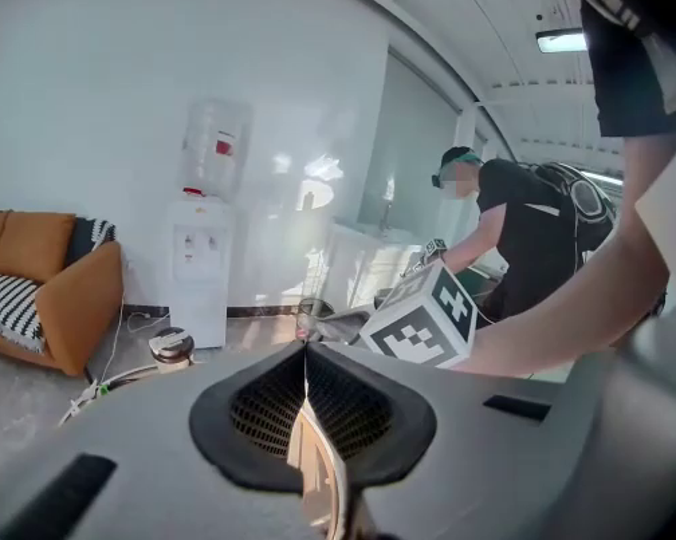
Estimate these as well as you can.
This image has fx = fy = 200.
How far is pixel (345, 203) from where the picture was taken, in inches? It's about 59.1 in away.
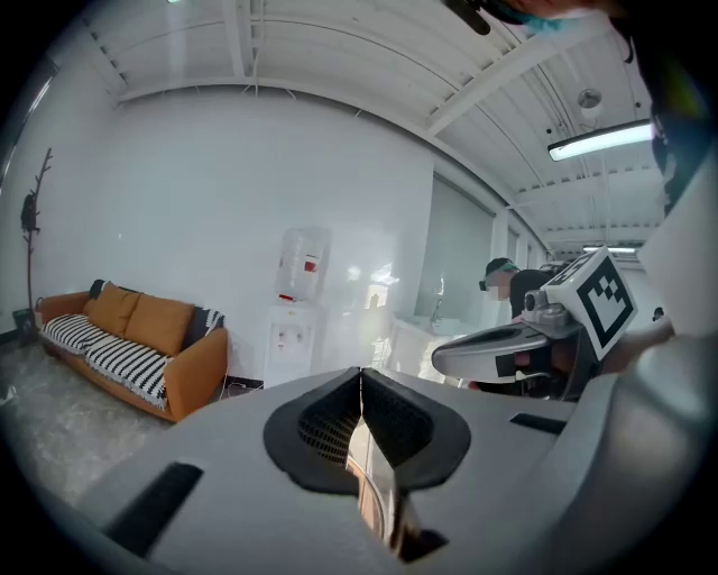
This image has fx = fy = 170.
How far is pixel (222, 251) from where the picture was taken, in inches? It's about 41.8 in away.
